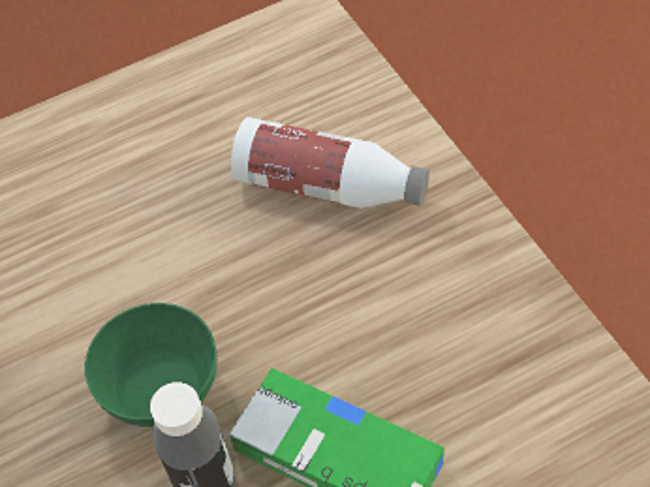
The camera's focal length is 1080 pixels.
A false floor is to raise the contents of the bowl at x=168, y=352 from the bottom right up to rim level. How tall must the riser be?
roughly 4 cm
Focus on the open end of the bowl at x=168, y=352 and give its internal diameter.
roughly 9 cm
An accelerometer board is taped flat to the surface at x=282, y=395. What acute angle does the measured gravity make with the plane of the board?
roughly 90 degrees
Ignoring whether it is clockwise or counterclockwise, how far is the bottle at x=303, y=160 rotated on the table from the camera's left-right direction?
roughly 18 degrees
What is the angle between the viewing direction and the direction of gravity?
roughly 35 degrees
